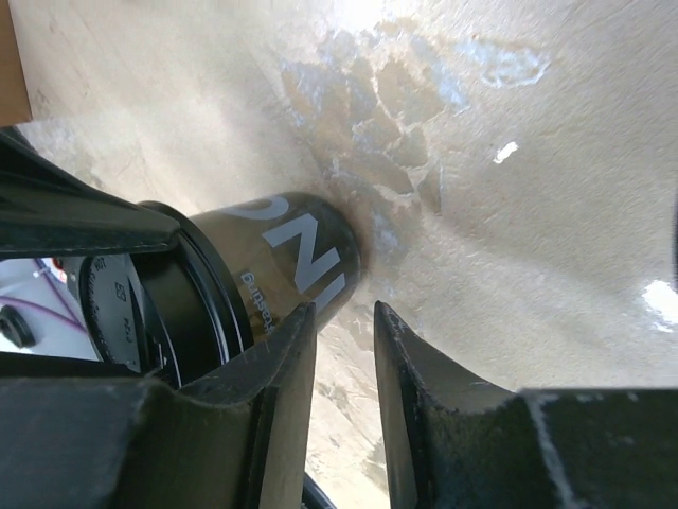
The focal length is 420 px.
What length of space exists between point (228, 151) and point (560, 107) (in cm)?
17.5

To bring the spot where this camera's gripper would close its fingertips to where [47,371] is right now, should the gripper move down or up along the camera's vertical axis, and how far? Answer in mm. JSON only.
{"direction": "down", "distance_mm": 20}

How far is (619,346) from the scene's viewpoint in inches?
6.10

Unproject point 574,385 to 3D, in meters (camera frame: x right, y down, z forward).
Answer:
(0.095, 0.052, 0.172)

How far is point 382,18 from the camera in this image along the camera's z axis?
15.7cm

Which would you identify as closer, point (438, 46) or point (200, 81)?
point (438, 46)

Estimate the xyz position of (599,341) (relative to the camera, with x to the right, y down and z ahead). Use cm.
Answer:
(9.7, 3.1, 15.9)

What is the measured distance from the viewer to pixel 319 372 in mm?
279

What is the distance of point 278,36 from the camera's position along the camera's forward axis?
0.616 ft

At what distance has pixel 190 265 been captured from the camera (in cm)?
13.0

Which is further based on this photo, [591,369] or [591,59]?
[591,369]

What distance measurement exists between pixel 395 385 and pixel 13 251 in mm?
93

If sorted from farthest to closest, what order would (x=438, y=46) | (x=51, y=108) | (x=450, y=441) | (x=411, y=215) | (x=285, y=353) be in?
(x=51, y=108) → (x=411, y=215) → (x=438, y=46) → (x=285, y=353) → (x=450, y=441)

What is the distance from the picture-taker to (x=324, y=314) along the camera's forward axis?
184 mm

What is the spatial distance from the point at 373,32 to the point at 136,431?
0.546 feet

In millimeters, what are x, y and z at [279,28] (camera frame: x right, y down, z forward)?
(-31, -104, 185)

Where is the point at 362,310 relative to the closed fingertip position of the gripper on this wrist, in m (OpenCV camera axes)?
(0.010, 0.009, 0.079)

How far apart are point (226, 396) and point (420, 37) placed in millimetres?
141

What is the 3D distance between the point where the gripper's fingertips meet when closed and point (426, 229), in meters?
0.059

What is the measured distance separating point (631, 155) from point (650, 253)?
3.4 cm

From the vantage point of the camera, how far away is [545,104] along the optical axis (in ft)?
0.449

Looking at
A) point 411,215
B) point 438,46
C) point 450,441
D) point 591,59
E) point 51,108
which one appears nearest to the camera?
point 450,441

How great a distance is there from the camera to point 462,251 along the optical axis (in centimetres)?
17.8

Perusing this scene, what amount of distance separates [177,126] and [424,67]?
17.1 cm

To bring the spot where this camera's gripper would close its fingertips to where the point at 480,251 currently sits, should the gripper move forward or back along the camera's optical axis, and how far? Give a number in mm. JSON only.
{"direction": "forward", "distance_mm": 24}

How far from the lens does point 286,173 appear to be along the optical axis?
0.723 ft

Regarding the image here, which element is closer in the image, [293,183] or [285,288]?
[285,288]
